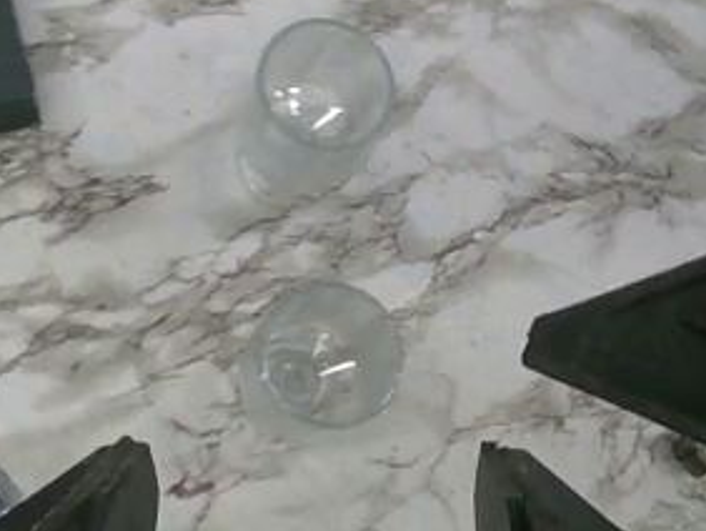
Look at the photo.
Along the viewing direction, how far away is pixel (83, 151), in cm?

55.9

Of pixel (534, 123) and pixel (68, 457), which lies nearer to the camera?

pixel (68, 457)

Camera-to-pixel (58, 156) range, in cm?

55.5

